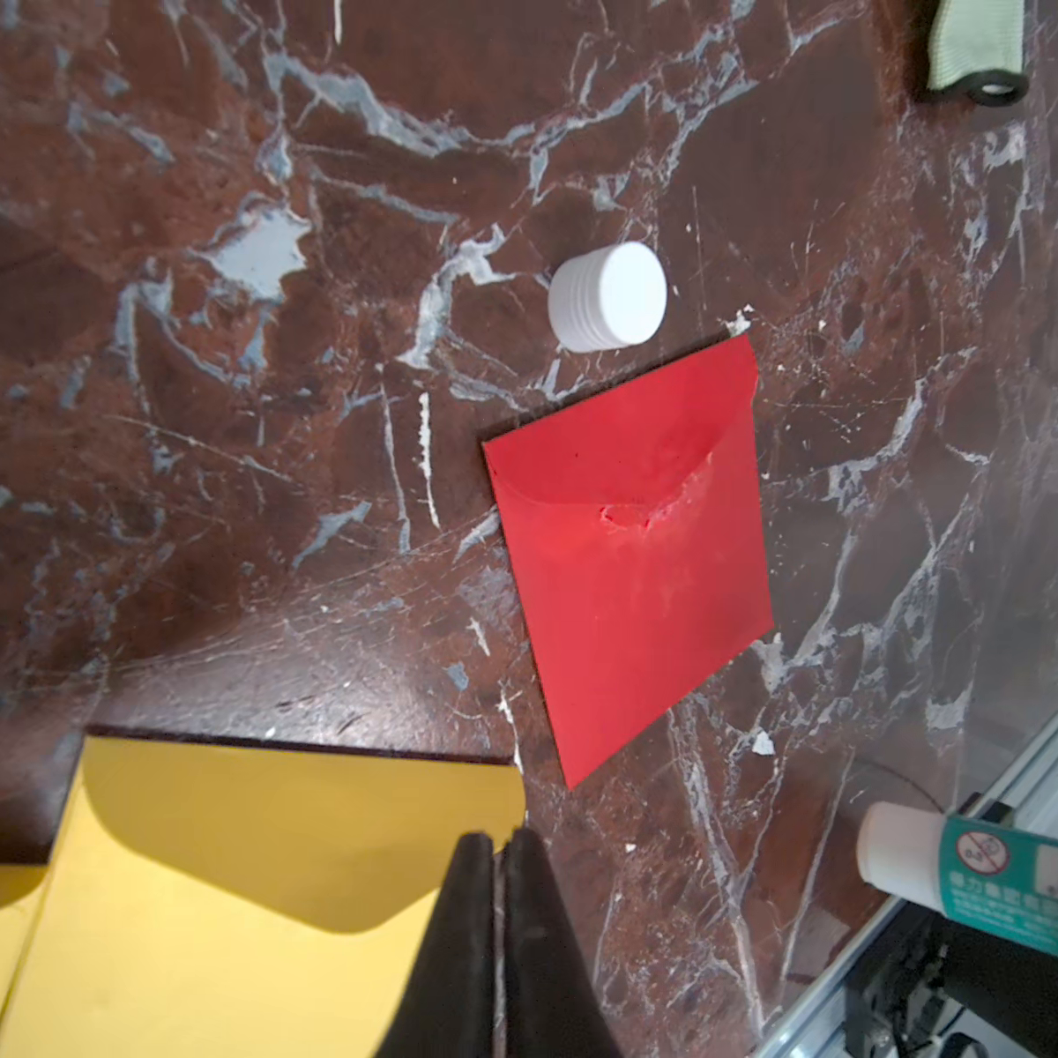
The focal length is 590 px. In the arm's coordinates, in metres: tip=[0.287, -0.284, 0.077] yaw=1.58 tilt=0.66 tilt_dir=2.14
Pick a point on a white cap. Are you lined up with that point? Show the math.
White cap: at (901, 831)
Going straight down, the gripper lands at: (357, 710)
Error right in the picture ≈ 0.117 m
Error up in the picture ≈ -0.032 m
Picture right, in the arm's axes = (cos(yaw), sin(yaw)) = (cos(1.58), sin(1.58)) = (-0.009, 1.000)
Picture up, in the arm's axes = (-sin(yaw), cos(yaw)) = (-1.000, -0.009)
Move = error right × picture right + error up × picture up = 0.117 × (-0.009, 1.000) + (-0.032) × (-1.000, -0.009) = (0.031, 0.117) m
New position = tip + move = (0.287, -0.284) + (0.031, 0.117) = (0.318, -0.167) m
Length of the move = √(0.031² + 0.117²) = 0.121 m
Lined up (within 0.02 m)? 0.121 ≥ 0.02, so no
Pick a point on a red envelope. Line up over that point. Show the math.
Red envelope: at (624, 482)
Going straight down, the gripper lands at: (357, 710)
Error right in the picture ≈ 0.081 m
Error up in the picture ≈ 0.050 m
Picture right, in the arm's axes = (cos(yaw), sin(yaw)) = (cos(1.58), sin(1.58)) = (-0.009, 1.000)
Picture up, in the arm's axes = (-sin(yaw), cos(yaw)) = (-1.000, -0.009)
Move = error right × picture right + error up × picture up = 0.081 × (-0.009, 1.000) + 0.050 × (-1.000, -0.009) = (-0.051, 0.081) m
New position = tip + move = (0.287, -0.284) + (-0.051, 0.081) = (0.236, -0.203) m
Length of the move = √((-0.051)² + 0.081²) = 0.096 m
Lined up already (within 0.02 m)? 0.096 ≥ 0.02, so no
